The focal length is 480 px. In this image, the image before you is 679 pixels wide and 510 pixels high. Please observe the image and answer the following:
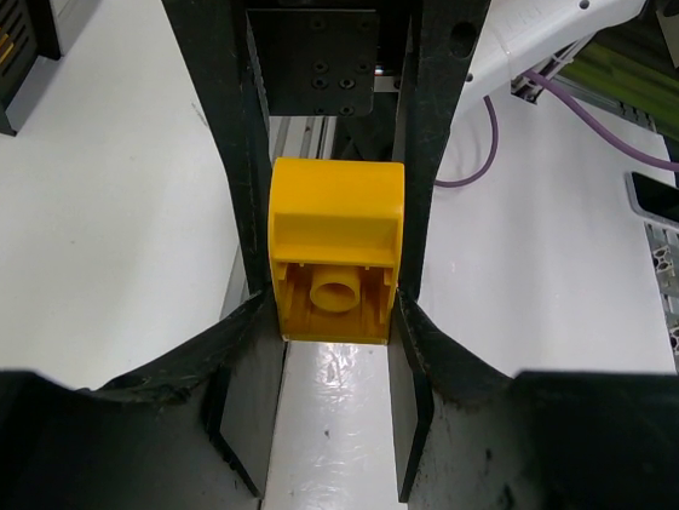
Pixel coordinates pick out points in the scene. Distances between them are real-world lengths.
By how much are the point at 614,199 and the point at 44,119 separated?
2.412 feet

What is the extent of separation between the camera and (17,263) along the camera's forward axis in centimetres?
39.2

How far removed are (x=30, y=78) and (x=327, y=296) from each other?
18.75 inches

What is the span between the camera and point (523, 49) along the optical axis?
0.38m

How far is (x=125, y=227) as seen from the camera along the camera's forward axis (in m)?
0.43

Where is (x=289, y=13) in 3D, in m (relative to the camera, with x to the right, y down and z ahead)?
(-0.015, -0.074, 0.144)

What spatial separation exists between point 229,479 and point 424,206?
91 millimetres

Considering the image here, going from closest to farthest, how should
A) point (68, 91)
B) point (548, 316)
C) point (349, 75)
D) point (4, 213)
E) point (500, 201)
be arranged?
point (349, 75)
point (4, 213)
point (68, 91)
point (548, 316)
point (500, 201)

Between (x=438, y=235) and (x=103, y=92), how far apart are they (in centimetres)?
38.9

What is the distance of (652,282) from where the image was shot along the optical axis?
649mm

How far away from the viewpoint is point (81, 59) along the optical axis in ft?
1.60

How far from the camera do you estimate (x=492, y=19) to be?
382 millimetres

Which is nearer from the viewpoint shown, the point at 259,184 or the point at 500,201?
the point at 259,184

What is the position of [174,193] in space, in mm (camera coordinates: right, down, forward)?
(-159, -60, 464)

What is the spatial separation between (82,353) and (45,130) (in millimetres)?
216

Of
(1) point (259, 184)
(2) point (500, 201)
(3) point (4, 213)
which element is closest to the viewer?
(1) point (259, 184)

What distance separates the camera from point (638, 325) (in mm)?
606

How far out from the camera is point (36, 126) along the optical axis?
44.4cm

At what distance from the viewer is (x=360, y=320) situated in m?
0.14

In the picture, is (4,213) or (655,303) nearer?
(4,213)

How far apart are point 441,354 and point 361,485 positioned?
14.45 inches

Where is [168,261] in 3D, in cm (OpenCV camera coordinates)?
(-15.4, 0.5, 43.5)

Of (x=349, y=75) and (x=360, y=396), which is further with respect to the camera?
(x=360, y=396)
